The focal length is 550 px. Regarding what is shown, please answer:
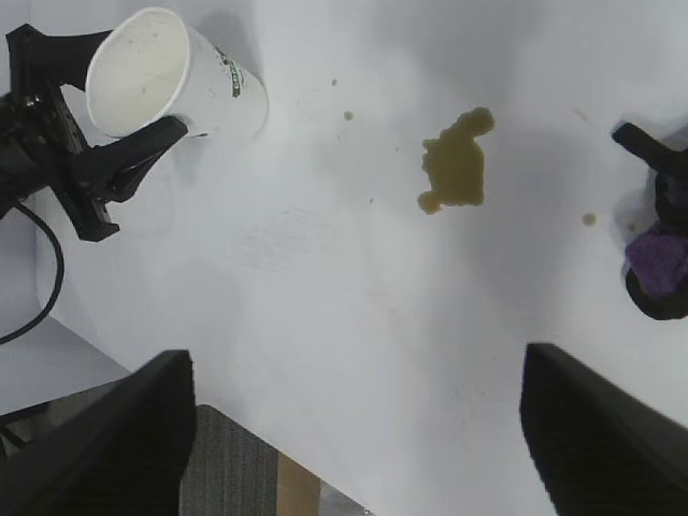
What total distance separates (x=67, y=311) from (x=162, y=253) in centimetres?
24.3

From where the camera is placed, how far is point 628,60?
0.914 feet

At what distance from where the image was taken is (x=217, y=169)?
502mm

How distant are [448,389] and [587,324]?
3.99 inches

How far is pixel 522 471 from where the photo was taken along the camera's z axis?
0.333 m

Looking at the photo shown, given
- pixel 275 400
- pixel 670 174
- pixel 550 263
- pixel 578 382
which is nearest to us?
pixel 578 382

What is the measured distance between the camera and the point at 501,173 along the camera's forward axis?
32.9 cm

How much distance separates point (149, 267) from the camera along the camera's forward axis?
1.905 ft

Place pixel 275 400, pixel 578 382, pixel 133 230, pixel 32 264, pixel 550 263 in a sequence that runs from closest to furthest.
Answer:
pixel 578 382 → pixel 550 263 → pixel 275 400 → pixel 133 230 → pixel 32 264

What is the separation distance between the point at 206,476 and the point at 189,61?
1.922m

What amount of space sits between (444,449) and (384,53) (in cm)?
27.1

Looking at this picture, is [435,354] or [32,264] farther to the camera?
[32,264]

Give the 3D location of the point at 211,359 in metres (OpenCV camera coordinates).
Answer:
(-0.128, 0.107, 0.519)

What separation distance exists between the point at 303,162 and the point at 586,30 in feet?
0.722

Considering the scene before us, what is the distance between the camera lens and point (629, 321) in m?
0.290

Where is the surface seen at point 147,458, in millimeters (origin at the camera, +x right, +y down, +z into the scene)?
(-35, 37, 97)

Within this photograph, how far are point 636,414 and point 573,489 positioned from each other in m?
0.021

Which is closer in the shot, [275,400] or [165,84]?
[165,84]

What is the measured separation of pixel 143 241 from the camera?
1.921 feet

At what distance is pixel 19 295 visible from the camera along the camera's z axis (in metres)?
0.822

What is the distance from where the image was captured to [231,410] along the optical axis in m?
0.503

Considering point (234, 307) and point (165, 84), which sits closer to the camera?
point (165, 84)

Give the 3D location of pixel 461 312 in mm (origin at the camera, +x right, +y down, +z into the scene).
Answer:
(73, 43, 353)
